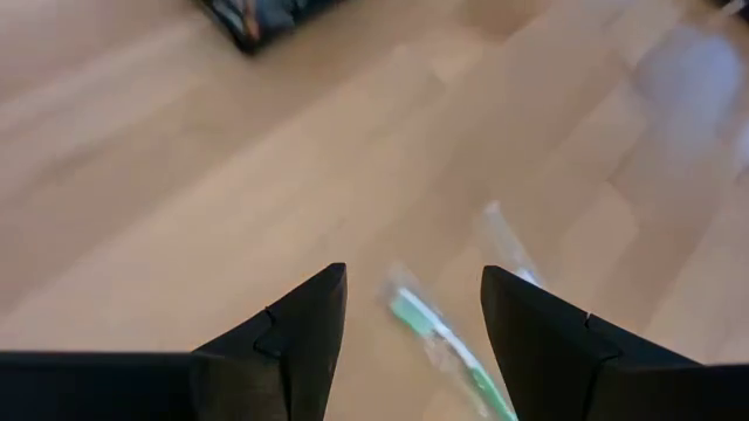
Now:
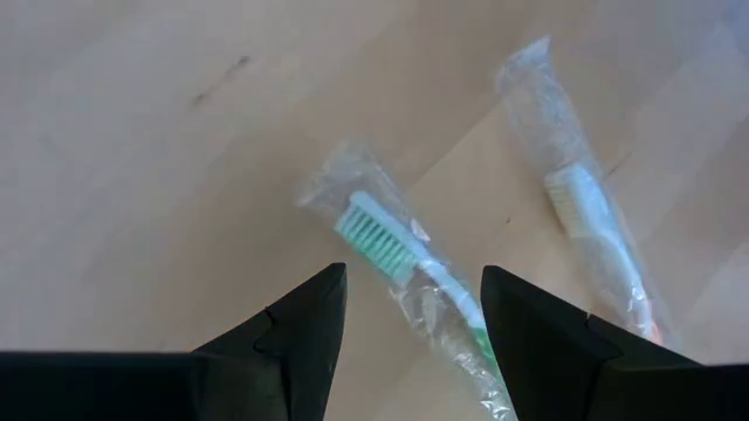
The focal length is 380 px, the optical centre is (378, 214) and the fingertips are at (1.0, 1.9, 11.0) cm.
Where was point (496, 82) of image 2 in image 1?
[473, 224]
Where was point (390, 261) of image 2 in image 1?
[420, 325]
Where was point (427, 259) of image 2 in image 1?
[440, 325]
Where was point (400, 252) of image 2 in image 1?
[426, 321]
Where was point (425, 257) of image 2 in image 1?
[439, 324]
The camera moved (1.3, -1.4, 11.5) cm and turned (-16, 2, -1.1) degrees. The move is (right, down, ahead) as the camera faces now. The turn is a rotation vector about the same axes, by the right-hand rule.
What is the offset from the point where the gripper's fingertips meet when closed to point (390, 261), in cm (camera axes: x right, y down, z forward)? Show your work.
In image 1: (420, 325)
Lens distortion: small
Corrected for the turn = (420, 325) rotated by (16, -2, 1.1) degrees = (404, 216)
Disparity in y = 216 - 261 = -45 px
Pixels from centre = 216 - 214 = 2 px
Depth = (focal length × move down - pixels from centre × move ahead) / disparity = (380 × (-1.4) - 2 × 11.5) / (-45) = (-532 - 23) / (-45) = -555 / (-45) = 12.3 cm
Right of the camera = (x - centre x) × depth / focal length = (390 - 378) × 12.3 / 380 = 0.4 cm
Down from the camera = (y - centre y) × depth / focal length = (261 - 214) × 12.3 / 380 = 1.5 cm
Offset = (right, down, depth) - fingertips = (0.4, 1.5, 12.3) - (1.0, 1.9, 11.0) = (-0.6, -0.4, 1.3) cm
If I closed now, would that point be between the fingertips? maybe
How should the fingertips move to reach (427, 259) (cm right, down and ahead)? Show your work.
In image 1: (440, 325)
Lens distortion: small
Corrected for the turn = (440, 325) rotated by (16, -2, 1.1) degrees = (423, 217)
Disparity in y = 217 - 259 = -42 px
Pixels from centre = 217 - 214 = 3 px
Depth = (focal length × move down - pixels from centre × move ahead) / disparity = (380 × (-1.4) - 3 × 11.5) / (-42) = (-532 - 34.5) / (-42) = -566.5 / (-42) = 13.5 cm
Right of the camera = (x - centre x) × depth / focal length = (427 - 378) × 13.5 / 380 = 1.7 cm
Down from the camera = (y - centre y) × depth / focal length = (259 - 214) × 13.5 / 380 = 1.6 cm
Offset = (right, down, depth) - fingertips = (1.7, 1.6, 13.5) - (1.0, 1.9, 11.0) = (0.7, -0.3, 2.5) cm
If I closed now, would that point be between the fingertips? no
